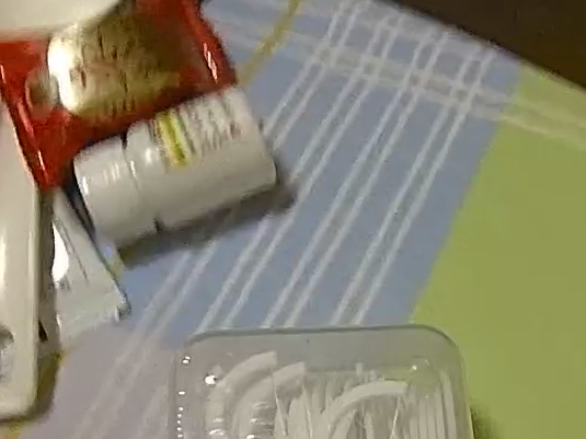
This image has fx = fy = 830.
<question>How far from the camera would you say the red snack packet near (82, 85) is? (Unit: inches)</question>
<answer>Somewhere near 7.7 inches.</answer>
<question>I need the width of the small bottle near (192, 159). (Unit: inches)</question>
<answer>Probably around 1.1 inches.</answer>
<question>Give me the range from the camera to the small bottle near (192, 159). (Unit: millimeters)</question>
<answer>It's roughly 192 millimeters from the lens.</answer>
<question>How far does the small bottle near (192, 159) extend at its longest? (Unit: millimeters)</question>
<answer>I'd say 45 millimeters.</answer>
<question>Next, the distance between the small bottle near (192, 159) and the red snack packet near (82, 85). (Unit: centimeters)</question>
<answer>The distance is about 3.6 centimeters.</answer>
